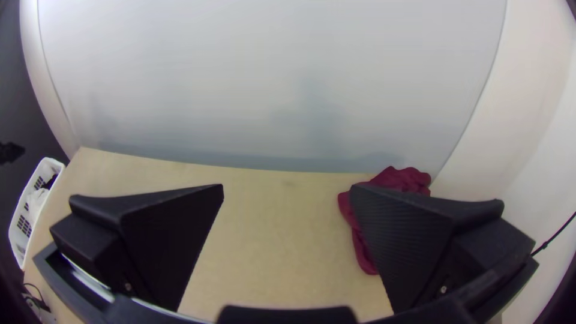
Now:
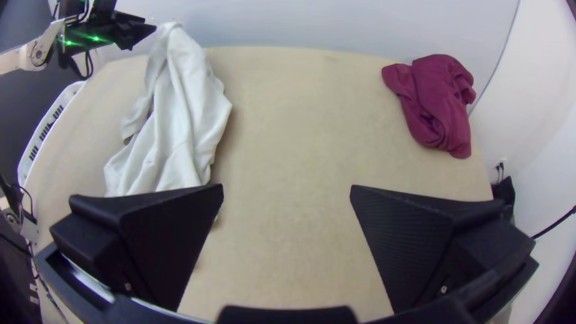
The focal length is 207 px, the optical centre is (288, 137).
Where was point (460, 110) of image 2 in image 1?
hidden
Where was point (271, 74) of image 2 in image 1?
[237, 209]
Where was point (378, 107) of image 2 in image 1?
[331, 240]
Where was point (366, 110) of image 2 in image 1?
[321, 246]
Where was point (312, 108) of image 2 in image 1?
[274, 250]
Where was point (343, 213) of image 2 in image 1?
out of view
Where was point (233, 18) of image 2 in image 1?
[196, 124]
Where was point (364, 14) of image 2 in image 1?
[325, 121]
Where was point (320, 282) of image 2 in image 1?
out of view
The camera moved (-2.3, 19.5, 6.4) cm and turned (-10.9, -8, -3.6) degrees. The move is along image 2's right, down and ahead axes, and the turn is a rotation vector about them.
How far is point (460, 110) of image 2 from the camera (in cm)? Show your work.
In image 1: hidden, so can't triangulate
Estimated depth ≈ 24.3 cm
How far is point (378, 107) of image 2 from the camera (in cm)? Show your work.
In image 1: (331, 240)
Lens distortion: too large to triangulate
Estimated depth ≈ 32.9 cm
